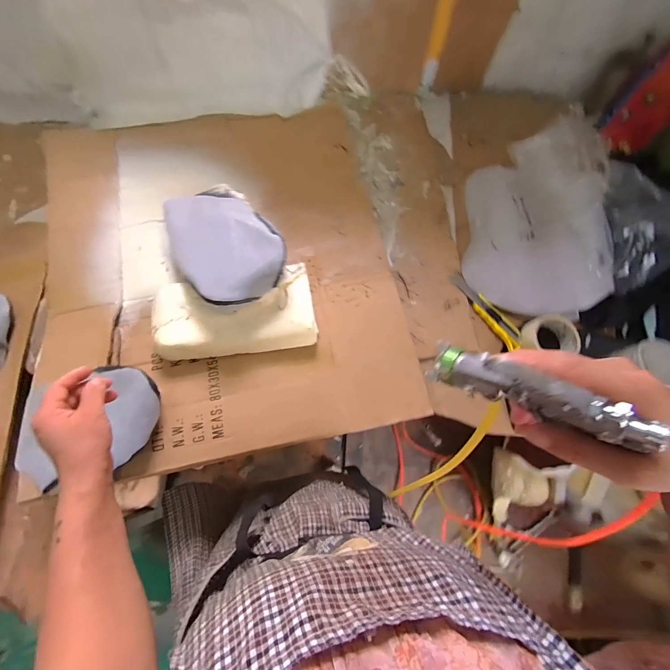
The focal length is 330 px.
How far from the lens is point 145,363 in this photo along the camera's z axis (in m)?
0.62

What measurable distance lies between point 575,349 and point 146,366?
0.81m

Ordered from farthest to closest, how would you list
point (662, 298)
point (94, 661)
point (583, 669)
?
point (662, 298)
point (94, 661)
point (583, 669)

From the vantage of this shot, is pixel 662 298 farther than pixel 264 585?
Yes

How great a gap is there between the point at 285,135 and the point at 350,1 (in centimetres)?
28.7

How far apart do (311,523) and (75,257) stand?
71.0 centimetres

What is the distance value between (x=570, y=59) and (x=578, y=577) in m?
1.56

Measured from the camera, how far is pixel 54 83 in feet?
2.75

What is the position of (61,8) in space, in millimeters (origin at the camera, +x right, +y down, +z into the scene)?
(-560, -669, 681)

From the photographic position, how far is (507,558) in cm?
115.3

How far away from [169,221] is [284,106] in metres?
0.47

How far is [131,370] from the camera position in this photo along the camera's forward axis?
56.3 cm

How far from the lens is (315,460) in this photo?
1.28 metres

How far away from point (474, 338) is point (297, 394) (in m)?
0.36

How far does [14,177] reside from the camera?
89.6 centimetres

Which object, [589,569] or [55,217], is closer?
[55,217]

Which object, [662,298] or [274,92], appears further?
[274,92]

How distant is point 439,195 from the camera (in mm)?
769

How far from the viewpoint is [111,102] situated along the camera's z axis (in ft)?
2.71

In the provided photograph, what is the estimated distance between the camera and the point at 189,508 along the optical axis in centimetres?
73.9

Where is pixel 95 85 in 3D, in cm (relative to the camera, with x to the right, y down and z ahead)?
(-58.0, -60.2, 80.4)

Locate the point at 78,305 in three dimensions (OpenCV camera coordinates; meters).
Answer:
(-0.511, -0.058, 0.662)

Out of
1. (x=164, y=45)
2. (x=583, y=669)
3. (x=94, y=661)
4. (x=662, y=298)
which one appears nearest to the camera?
(x=583, y=669)
